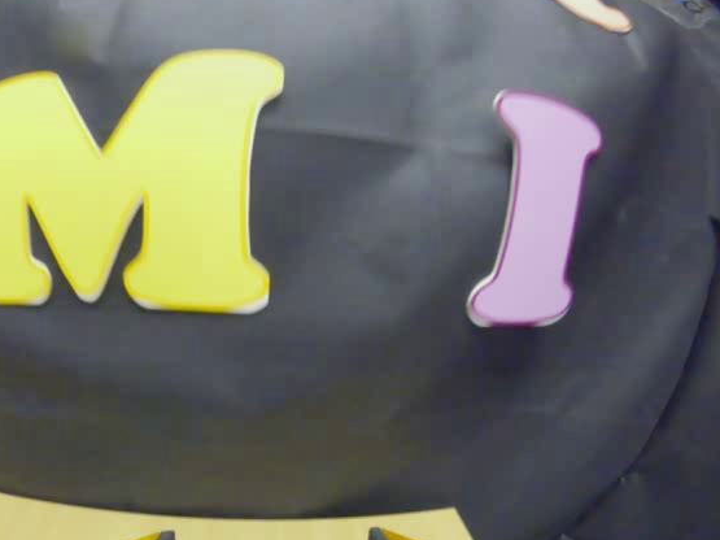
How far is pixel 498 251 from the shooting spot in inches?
17.93

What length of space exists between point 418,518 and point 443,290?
40.0 cm

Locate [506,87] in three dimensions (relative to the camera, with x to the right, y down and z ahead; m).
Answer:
(0.188, -0.259, 0.444)

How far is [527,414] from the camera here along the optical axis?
0.53 metres

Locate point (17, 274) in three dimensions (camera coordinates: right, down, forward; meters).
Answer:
(-0.363, -0.017, 0.344)

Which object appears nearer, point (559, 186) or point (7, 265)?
point (7, 265)

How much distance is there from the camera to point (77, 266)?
0.36 meters

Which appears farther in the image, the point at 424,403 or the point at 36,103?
the point at 424,403

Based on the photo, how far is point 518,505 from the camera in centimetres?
58.5

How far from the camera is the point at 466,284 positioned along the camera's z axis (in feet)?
1.50

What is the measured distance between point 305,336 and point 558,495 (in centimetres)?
58.7

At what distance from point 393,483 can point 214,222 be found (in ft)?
1.49

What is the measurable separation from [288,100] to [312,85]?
0.108 ft

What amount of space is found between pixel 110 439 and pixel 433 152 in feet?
1.75

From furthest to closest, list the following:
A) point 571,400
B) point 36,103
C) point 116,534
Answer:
point 571,400, point 116,534, point 36,103

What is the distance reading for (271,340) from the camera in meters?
0.42

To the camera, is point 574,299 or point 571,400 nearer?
point 574,299

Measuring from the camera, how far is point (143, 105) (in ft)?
1.17

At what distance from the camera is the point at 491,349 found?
0.49 m

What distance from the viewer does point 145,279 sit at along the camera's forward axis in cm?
38.2

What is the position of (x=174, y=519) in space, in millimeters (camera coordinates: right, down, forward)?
(-245, 386, 437)

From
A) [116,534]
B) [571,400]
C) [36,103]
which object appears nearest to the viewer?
[36,103]

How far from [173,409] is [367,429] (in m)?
0.24
